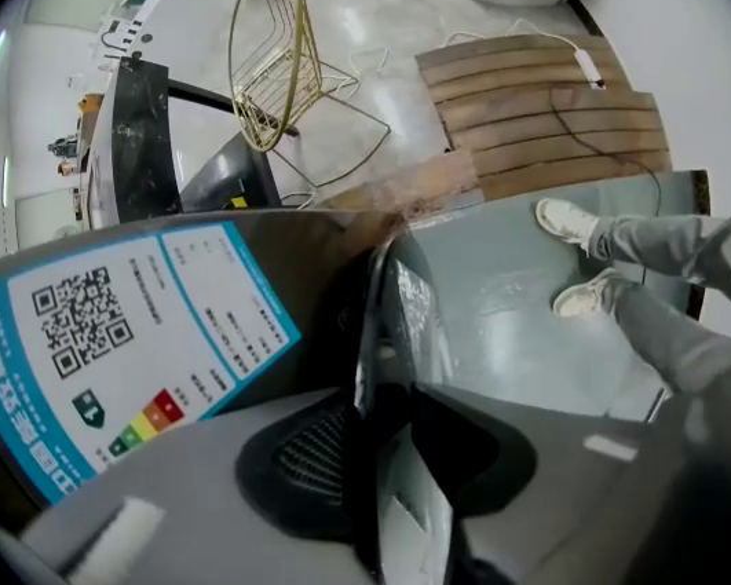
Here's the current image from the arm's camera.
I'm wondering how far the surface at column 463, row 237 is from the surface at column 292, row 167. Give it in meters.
The distance is about 0.903 m.
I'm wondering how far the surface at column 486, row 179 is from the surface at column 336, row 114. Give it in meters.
The distance is about 0.747 m.
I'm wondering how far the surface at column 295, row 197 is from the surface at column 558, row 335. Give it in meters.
The distance is about 1.296 m.
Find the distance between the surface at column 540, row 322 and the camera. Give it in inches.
Close to 22.5 in.
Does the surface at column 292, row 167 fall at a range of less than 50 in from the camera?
Yes
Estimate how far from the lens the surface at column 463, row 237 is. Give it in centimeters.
56.2 cm.
